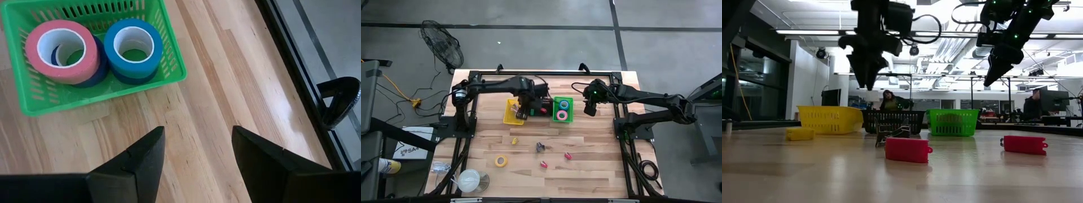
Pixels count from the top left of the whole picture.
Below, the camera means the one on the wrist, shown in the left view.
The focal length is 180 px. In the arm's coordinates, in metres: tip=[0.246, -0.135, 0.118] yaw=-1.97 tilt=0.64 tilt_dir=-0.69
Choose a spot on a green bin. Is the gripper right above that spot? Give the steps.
Green bin: at (168, 73)
Spot straight below the gripper: (170, 140)
Gap right in the image ≈ -0.008 m
Gap up in the image ≈ 0.080 m
Image right, in the arm's axes = (cos(yaw), sin(yaw)) = (cos(-1.97), sin(-1.97)) = (-0.389, -0.921)
Image up, in the arm's axes = (-sin(yaw), cos(yaw)) = (0.921, -0.389)
Move = gap right × image right + gap up × image up = -0.008 × (-0.389, -0.921) + 0.080 × (0.921, -0.389) = (0.077, -0.024) m
Target = tip + move = (0.246, -0.135) + (0.077, -0.024) = (0.323, -0.159) m
Length of the move = √(0.077² + (-0.024)²) = 0.081 m
Lined up (within 0.02 m)? 0.081 ≥ 0.02, so no
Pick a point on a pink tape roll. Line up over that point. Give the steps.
Pink tape roll: at (62, 50)
Spot straight below the gripper: (170, 140)
Gap right in the image ≈ -0.128 m
Gap up in the image ≈ 0.095 m
Image right, in the arm's axes = (cos(yaw), sin(yaw)) = (cos(-1.97), sin(-1.97)) = (-0.389, -0.921)
Image up, in the arm's axes = (-sin(yaw), cos(yaw)) = (0.921, -0.389)
Move = gap right × image right + gap up × image up = -0.128 × (-0.389, -0.921) + 0.095 × (0.921, -0.389) = (0.137, 0.081) m
Target = tip + move = (0.246, -0.135) + (0.137, 0.081) = (0.383, -0.054) m
Length of the move = √(0.137² + 0.081²) = 0.159 m
Lined up to begin with (within 0.02 m)? 0.159 ≥ 0.02, so no
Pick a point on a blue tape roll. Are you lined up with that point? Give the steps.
Blue tape roll: at (132, 48)
Spot straight below the gripper: (170, 140)
Gap right in the image ≈ -0.054 m
Gap up in the image ≈ 0.116 m
Image right, in the arm's axes = (cos(yaw), sin(yaw)) = (cos(-1.97), sin(-1.97)) = (-0.389, -0.921)
Image up, in the arm's axes = (-sin(yaw), cos(yaw)) = (0.921, -0.389)
Move = gap right × image right + gap up × image up = -0.054 × (-0.389, -0.921) + 0.116 × (0.921, -0.389) = (0.128, 0.005) m
Target = tip + move = (0.246, -0.135) + (0.128, 0.005) = (0.374, -0.130) m
Length of the move = √(0.128² + 0.005²) = 0.128 m
Lined up (within 0.02 m)? 0.128 ≥ 0.02, so no
